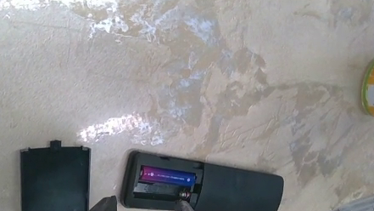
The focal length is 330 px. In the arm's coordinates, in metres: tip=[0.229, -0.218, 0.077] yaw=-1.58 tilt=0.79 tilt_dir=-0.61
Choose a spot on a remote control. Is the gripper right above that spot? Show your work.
Remote control: at (226, 191)
Going straight down, the gripper lands at: (94, 170)
Offset right in the picture: about 0.098 m
Offset up in the picture: about -0.026 m
Picture right, in the arm's axes = (cos(yaw), sin(yaw)) = (cos(-1.58), sin(-1.58)) = (-0.009, -1.000)
Picture up, in the arm's axes = (-sin(yaw), cos(yaw)) = (1.000, -0.009)
Move = offset right * picture right + offset up * picture up = 0.098 * (-0.009, -1.000) + (-0.026) * (1.000, -0.009) = (-0.027, -0.098) m
Target = tip + move = (0.229, -0.218) + (-0.027, -0.098) = (0.202, -0.316) m
Length of the move = sqrt((-0.027)^2 + (-0.098)^2) = 0.102 m
Lined up (within 0.02 m)? 0.102 >= 0.02, so no
